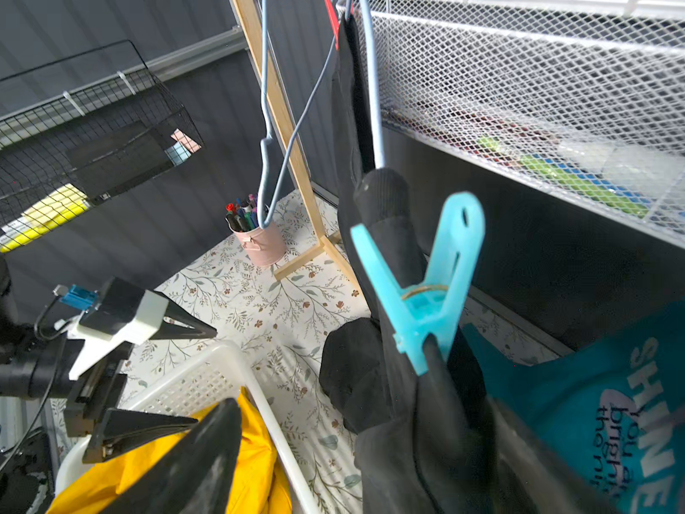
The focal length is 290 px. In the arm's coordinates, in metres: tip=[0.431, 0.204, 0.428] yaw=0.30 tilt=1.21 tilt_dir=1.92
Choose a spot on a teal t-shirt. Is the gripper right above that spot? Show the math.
Teal t-shirt: pixel (659, 411)
Going straight down, the gripper lands at: (396, 509)
Gap right in the picture ≈ 0.214 m
Gap up in the picture ≈ 0.044 m
Picture right, in the arm's axes = (cos(yaw), sin(yaw)) = (cos(0.30), sin(0.30)) = (0.955, 0.296)
Picture up, in the arm's axes = (-sin(yaw), cos(yaw)) = (-0.296, 0.955)
Move = gap right × picture right + gap up × picture up = 0.214 × (0.955, 0.296) + 0.044 × (-0.296, 0.955) = (0.191, 0.105) m
Target = tip + move = (0.431, 0.204) + (0.191, 0.105) = (0.622, 0.309) m
Distance to move = √(0.191² + 0.105²) = 0.218 m
Lined up (within 0.02 m)? 0.218 ≥ 0.02, so no
